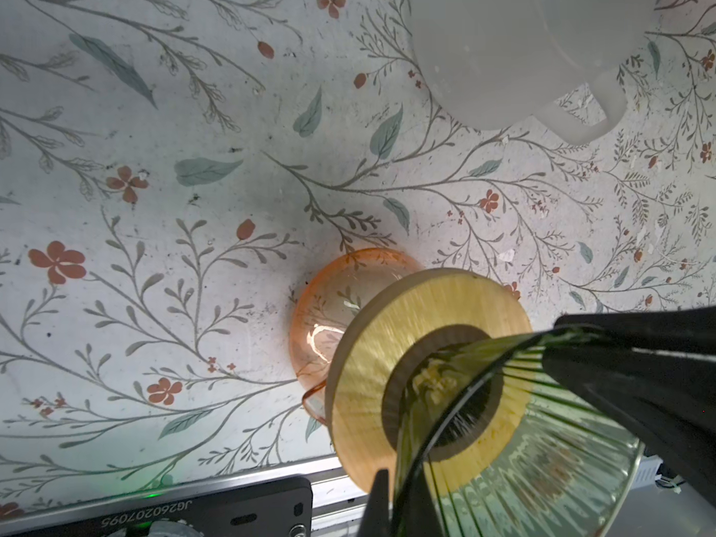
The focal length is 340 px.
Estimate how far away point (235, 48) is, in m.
0.17
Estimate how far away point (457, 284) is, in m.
0.14
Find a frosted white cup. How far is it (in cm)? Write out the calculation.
Pixel: (510, 46)
Edge pixels: (419, 65), (618, 65)
Apparent span = 618 − 419 = 199 px
Real span ≈ 9.6 cm
Distance = focal length × real span ÷ apparent span = 340 × 9.6 ÷ 199 = 16.4 cm
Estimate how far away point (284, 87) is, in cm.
18.0
